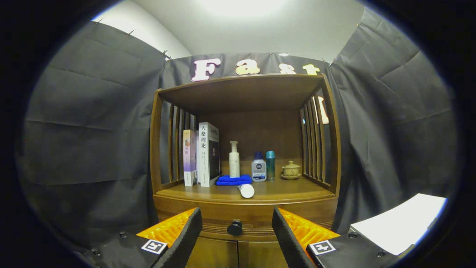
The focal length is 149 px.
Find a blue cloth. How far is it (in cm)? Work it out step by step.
Pixel: (233, 180)
Edge pixels: (216, 180), (251, 179)
Span in the image = √((251 − 216)² + (180 − 179)²) = 35 px
Physical span ≈ 15.3 cm
Distance = focal length × physical span / span in the image = 149 × 15.3 / 35 = 65.1 cm
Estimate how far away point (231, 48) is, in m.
1.957
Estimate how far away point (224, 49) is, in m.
1.967
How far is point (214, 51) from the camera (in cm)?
198.3
